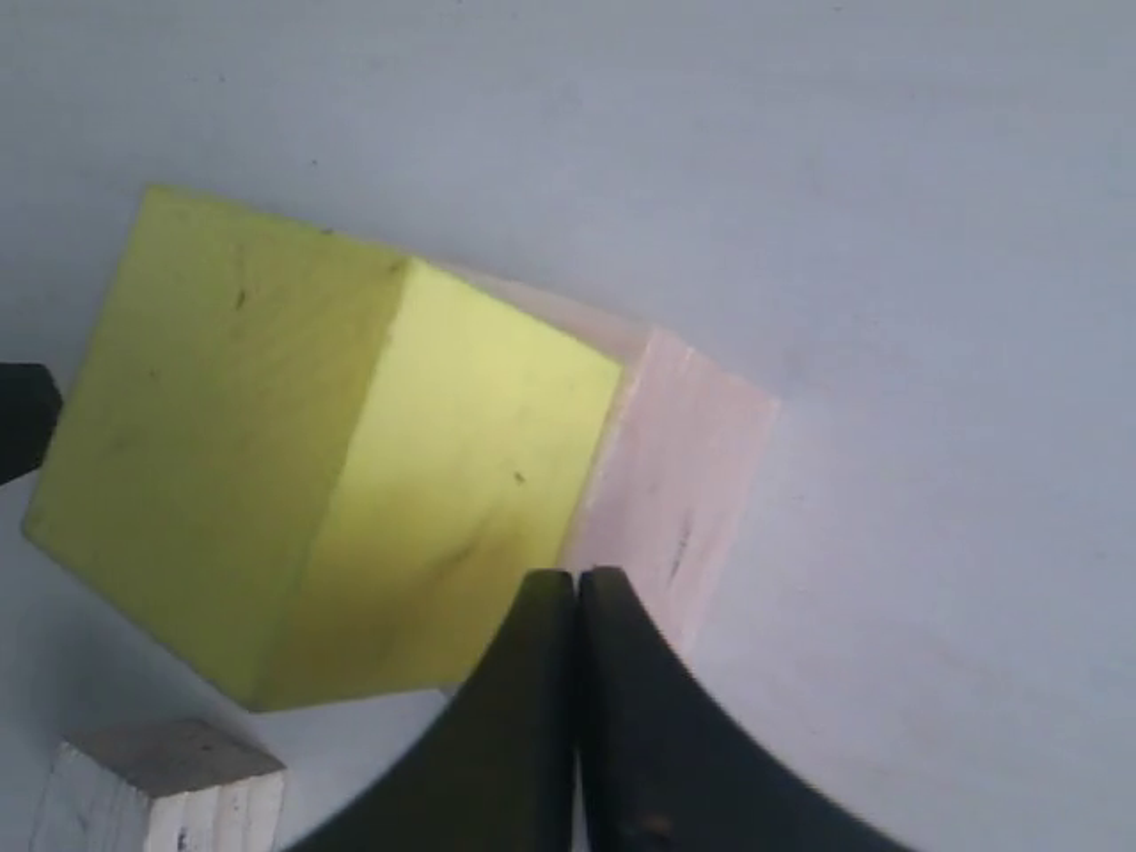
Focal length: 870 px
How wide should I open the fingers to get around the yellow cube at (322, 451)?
I'd say 3.3 inches.

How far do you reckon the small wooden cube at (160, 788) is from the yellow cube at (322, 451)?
It comes to 7.4 inches.

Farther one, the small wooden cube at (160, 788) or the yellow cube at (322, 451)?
The farther one is the small wooden cube.

